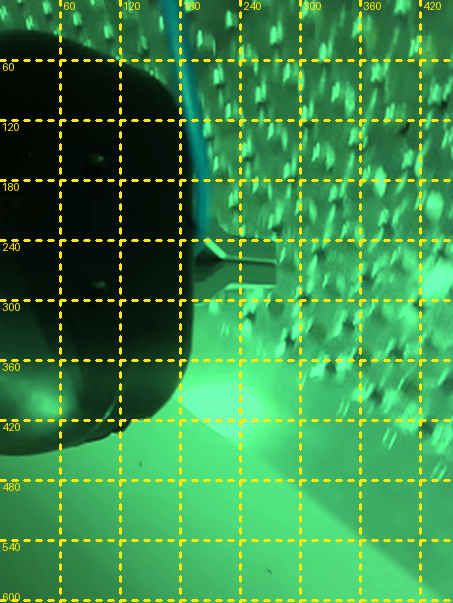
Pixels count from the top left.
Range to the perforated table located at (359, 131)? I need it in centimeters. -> 18.9 centimetres.
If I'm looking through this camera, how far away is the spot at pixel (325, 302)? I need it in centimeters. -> 21.3 centimetres.
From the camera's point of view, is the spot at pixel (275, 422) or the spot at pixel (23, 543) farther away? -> The spot at pixel (23, 543).
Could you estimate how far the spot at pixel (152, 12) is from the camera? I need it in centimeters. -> 22.7 centimetres.
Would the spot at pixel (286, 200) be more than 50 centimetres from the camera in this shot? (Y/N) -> N.
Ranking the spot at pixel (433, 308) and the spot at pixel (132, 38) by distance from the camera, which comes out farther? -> The spot at pixel (132, 38).
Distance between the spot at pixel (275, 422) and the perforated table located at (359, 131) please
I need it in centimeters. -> 12.3 centimetres.
